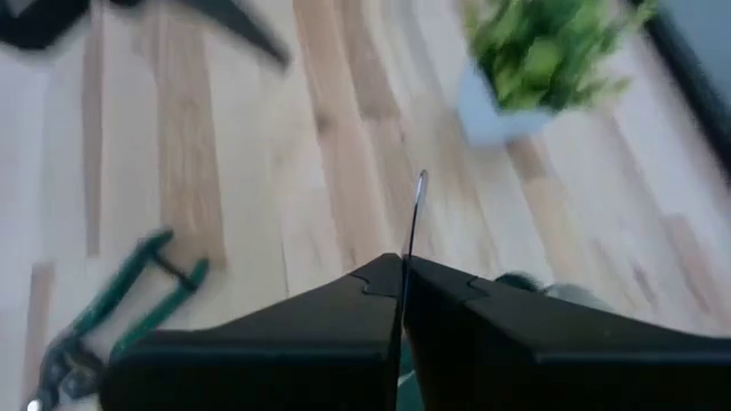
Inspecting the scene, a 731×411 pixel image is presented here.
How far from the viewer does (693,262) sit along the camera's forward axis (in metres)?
0.339

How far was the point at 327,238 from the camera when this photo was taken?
0.303m

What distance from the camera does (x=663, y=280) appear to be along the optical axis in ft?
1.077

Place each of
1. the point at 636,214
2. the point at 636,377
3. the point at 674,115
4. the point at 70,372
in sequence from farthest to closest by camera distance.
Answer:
the point at 674,115 > the point at 636,214 > the point at 70,372 > the point at 636,377

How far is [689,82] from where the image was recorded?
1.336ft

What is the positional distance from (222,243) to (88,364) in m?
0.114

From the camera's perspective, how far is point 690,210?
1.179 feet

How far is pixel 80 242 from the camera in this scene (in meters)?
0.276

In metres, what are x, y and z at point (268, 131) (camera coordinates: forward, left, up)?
(0.330, 0.087, 0.068)

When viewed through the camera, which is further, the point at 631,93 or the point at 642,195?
the point at 631,93

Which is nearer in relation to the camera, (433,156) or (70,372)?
(70,372)

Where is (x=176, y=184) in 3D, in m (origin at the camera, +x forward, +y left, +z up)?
(0.302, 0.155, 0.019)

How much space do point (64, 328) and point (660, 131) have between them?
56.4cm

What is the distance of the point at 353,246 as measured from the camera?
0.996 ft

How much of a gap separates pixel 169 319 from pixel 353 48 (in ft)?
0.970

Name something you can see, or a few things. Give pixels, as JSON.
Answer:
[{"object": "thin edge-on blade", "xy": [414, 228]}]

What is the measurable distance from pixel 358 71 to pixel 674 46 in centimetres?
36.6

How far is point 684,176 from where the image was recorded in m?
0.374
